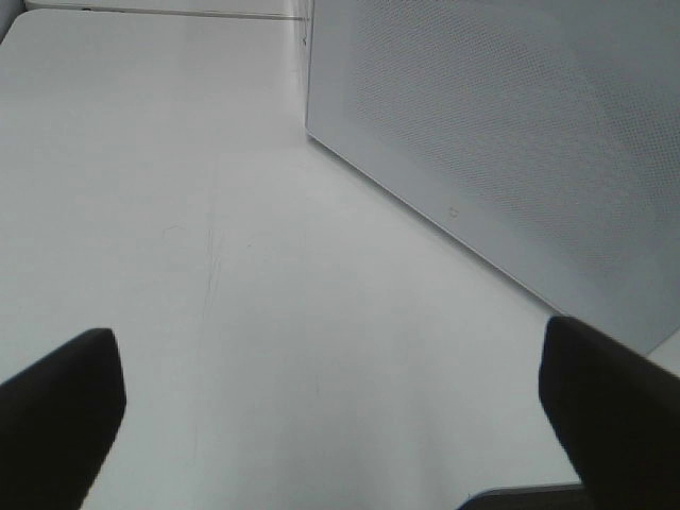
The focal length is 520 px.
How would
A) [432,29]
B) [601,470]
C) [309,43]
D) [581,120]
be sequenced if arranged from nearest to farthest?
[601,470] → [581,120] → [432,29] → [309,43]

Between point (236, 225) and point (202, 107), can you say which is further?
point (202, 107)

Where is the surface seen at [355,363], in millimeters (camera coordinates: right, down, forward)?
(13, 98, 390)

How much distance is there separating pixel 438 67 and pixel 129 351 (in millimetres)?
299

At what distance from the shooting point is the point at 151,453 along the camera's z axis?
1.111 feet

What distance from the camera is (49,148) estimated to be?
1.664 feet

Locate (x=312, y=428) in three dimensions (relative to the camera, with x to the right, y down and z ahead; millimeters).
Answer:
(-17, 133, 357)

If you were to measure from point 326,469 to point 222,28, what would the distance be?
546 mm

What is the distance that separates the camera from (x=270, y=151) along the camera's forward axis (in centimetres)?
53.1

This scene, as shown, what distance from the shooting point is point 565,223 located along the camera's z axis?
0.347 meters

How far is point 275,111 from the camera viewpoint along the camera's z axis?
1.884ft

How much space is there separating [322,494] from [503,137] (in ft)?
0.848

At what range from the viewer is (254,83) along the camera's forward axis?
602 mm

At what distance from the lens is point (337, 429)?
0.358 m

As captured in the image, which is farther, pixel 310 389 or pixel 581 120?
pixel 310 389

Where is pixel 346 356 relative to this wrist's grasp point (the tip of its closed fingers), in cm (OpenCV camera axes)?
(0.7, 6.2, 27.2)

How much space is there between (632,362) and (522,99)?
0.262 meters

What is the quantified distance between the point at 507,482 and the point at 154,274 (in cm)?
30.0

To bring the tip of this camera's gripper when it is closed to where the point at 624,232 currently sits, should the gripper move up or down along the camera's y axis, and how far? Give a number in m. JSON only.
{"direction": "up", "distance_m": 0.032}

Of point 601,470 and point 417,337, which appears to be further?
point 417,337

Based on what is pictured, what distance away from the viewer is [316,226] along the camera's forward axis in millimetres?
473

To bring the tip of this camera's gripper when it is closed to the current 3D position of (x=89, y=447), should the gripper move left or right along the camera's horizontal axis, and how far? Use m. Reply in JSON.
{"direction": "left", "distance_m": 0.049}

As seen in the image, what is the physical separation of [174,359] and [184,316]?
0.036 meters

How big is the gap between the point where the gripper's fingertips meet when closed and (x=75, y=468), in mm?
55

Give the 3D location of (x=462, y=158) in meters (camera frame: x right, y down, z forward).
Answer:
(0.093, -0.054, 0.390)

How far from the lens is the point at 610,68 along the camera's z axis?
27.7 cm

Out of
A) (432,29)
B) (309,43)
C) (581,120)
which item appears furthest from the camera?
(309,43)
